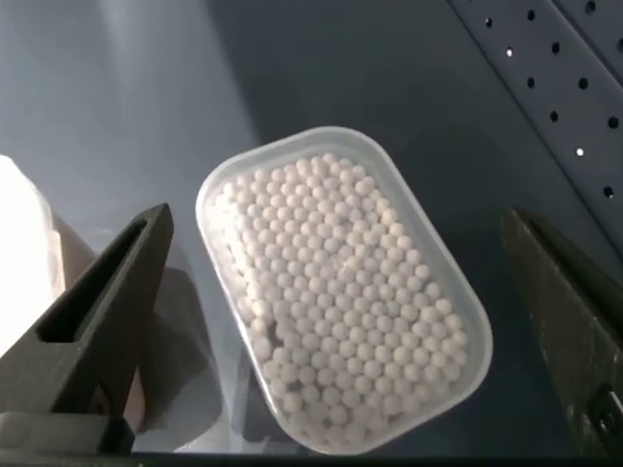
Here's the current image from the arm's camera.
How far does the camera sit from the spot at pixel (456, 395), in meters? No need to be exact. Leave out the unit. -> 0.18
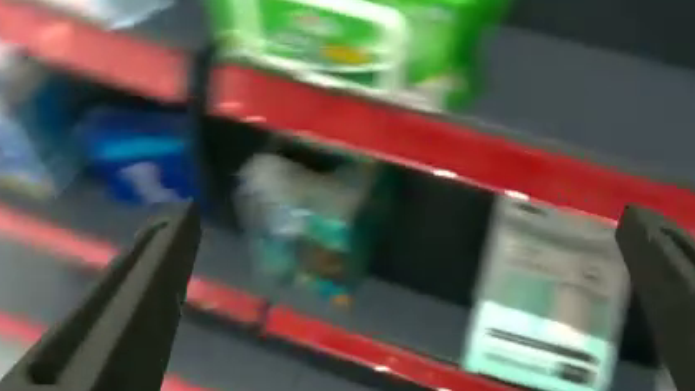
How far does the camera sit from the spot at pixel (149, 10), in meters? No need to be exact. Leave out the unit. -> 0.46
